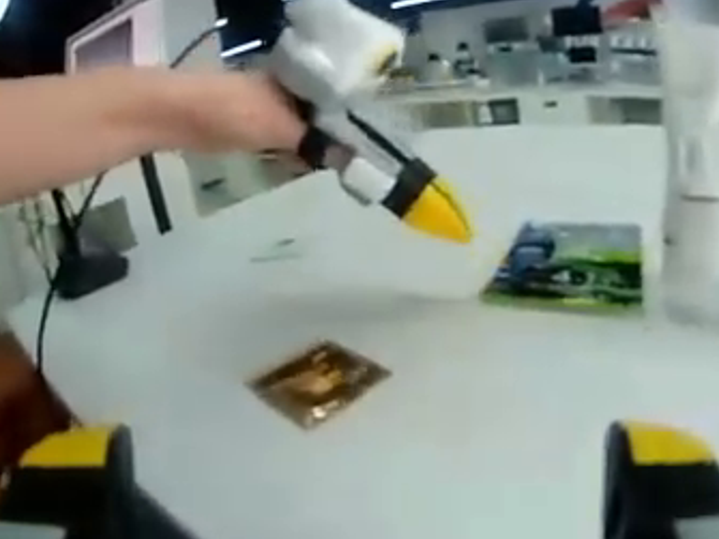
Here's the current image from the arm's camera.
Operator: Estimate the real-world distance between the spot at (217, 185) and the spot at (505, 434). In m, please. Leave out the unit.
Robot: 4.47
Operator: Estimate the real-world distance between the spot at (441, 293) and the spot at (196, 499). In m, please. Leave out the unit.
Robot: 0.23
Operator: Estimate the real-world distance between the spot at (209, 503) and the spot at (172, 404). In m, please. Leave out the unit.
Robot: 0.09
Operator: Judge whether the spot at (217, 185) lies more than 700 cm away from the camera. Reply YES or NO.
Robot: NO.
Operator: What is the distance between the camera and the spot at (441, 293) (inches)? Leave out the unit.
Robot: 13
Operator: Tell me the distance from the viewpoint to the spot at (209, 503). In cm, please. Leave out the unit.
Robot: 18
